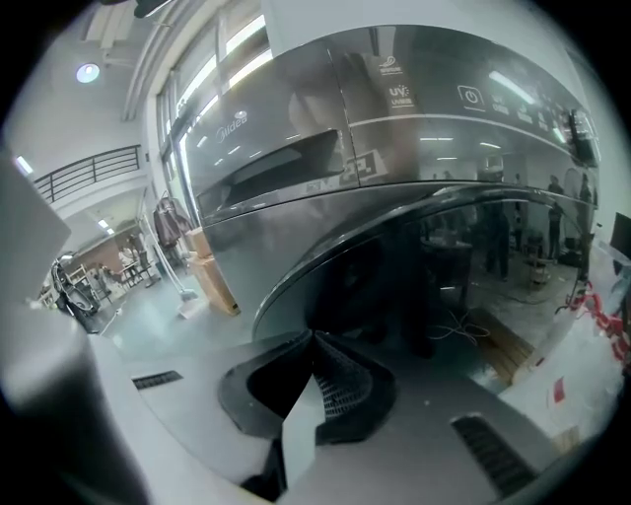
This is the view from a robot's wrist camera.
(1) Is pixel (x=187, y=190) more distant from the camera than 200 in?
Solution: No
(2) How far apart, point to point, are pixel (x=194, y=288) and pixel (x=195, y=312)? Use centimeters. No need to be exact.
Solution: Around 64 cm, point to point.
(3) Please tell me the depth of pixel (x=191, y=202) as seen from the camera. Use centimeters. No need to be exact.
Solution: About 230 cm.
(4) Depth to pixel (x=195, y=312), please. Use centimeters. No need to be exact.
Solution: Close to 116 cm.
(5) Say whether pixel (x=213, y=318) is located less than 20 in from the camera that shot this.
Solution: No
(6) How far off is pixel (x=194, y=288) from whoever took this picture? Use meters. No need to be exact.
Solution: 1.62 m from the camera.
